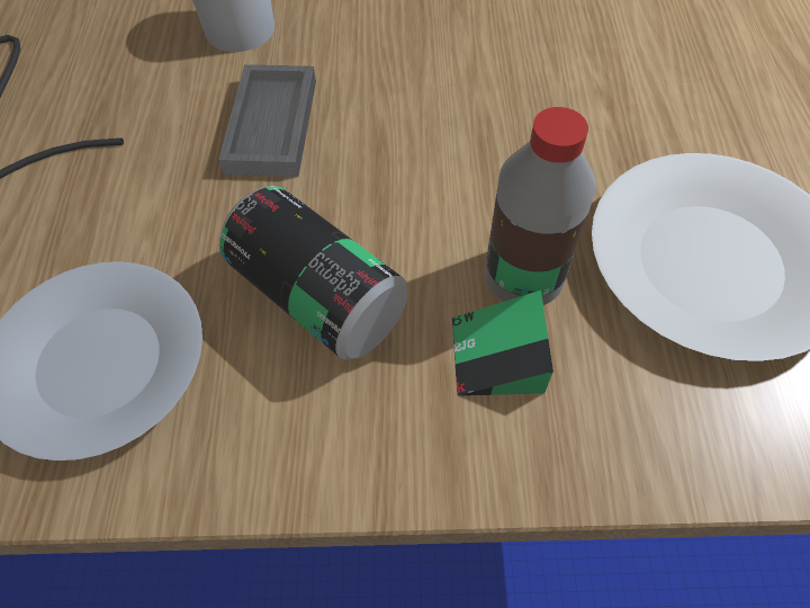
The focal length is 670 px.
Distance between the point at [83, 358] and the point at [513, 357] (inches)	11.4
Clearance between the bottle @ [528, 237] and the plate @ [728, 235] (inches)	0.7
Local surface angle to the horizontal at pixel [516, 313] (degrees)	30
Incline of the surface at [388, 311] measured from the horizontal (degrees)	90
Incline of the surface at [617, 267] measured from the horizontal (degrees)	26
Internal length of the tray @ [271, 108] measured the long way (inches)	3.9
